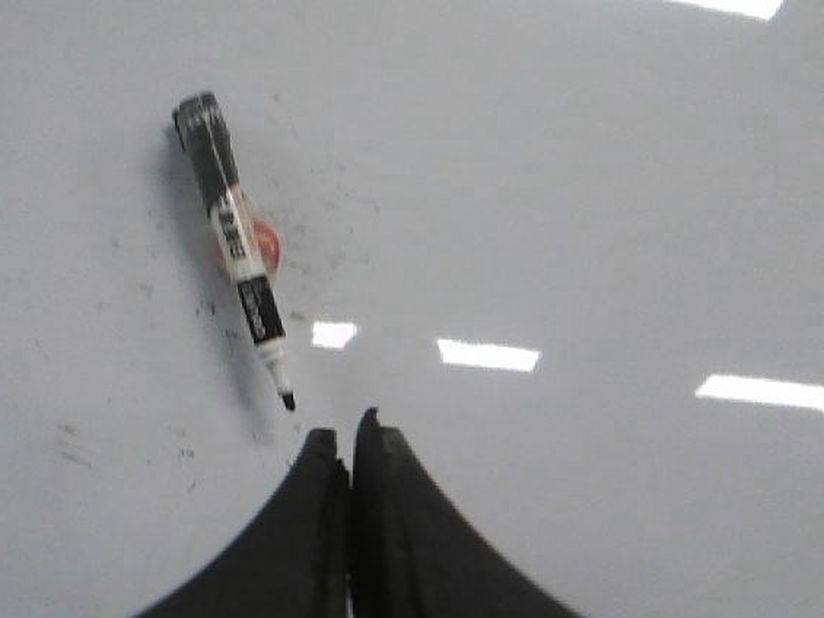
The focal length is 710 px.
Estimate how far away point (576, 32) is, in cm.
35.9
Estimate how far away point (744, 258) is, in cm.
36.7
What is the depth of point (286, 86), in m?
0.339
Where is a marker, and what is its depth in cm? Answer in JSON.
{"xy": [200, 124], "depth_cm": 30.6}
